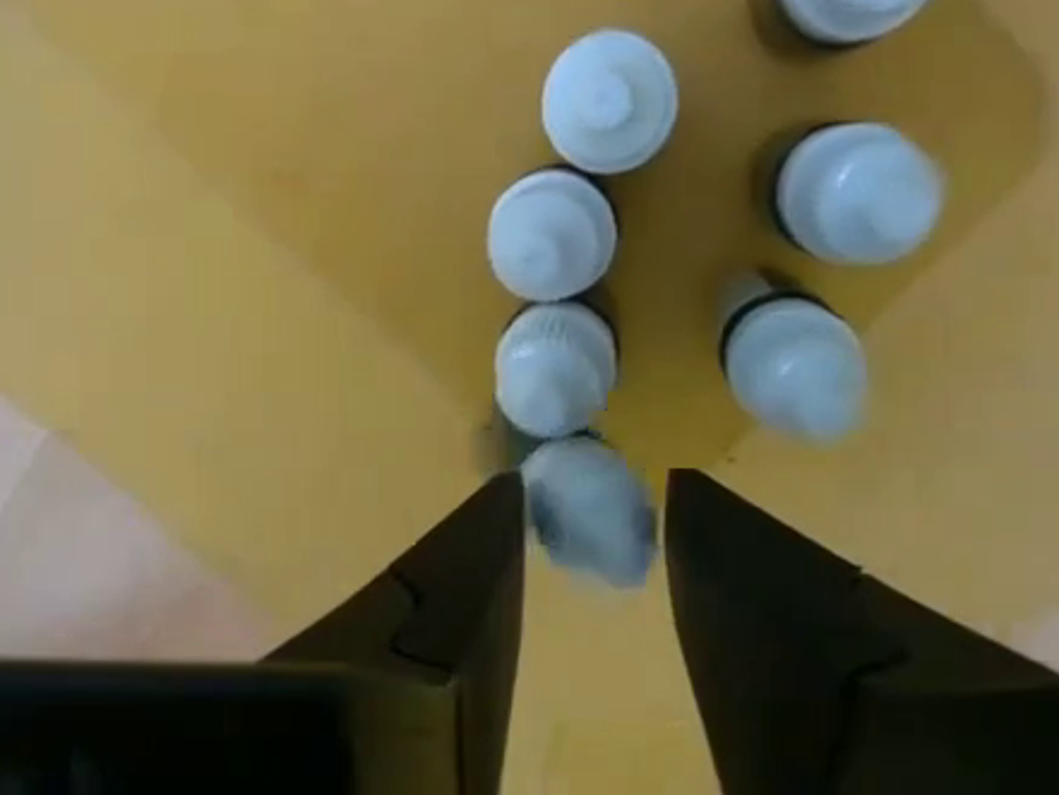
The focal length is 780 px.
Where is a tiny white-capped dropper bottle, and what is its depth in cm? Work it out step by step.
Location: (582, 507)
Edge pixels: (579, 439), (600, 579)
Size in the image = √((600 − 579)² + (579 − 439)²) = 142 px
True size ≈ 2.1 cm
Depth = focal length × true size / size in the image = 780 × 2.1 / 142 = 11.5 cm
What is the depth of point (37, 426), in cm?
17.0
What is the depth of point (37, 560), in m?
0.182
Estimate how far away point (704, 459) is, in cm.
14.7
